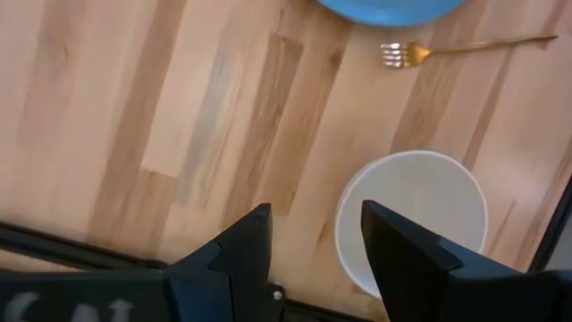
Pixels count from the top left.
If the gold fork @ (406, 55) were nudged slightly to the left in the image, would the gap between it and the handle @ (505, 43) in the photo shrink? no
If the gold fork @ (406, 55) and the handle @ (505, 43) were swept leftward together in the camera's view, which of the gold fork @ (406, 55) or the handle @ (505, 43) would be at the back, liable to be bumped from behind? the handle
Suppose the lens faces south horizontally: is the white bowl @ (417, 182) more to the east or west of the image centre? west
